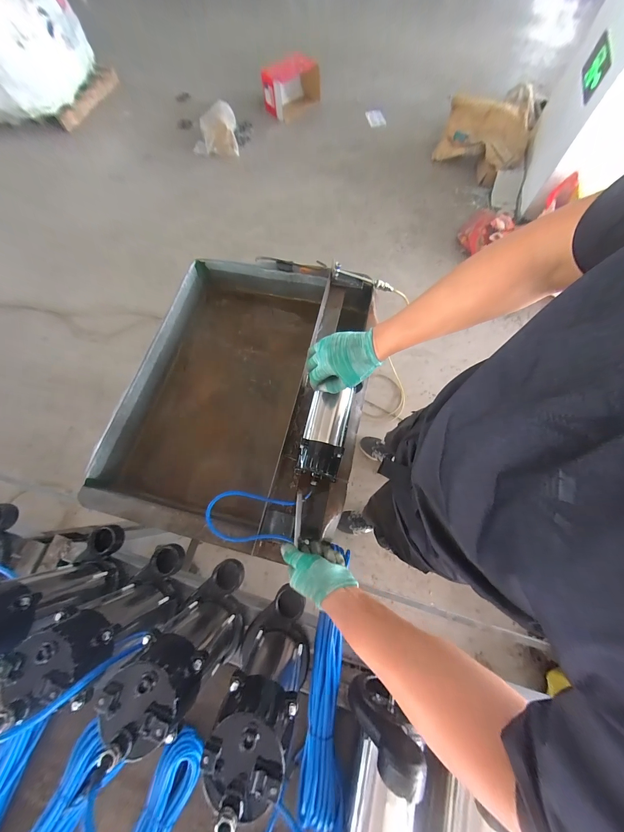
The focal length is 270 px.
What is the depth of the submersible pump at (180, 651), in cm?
40.4
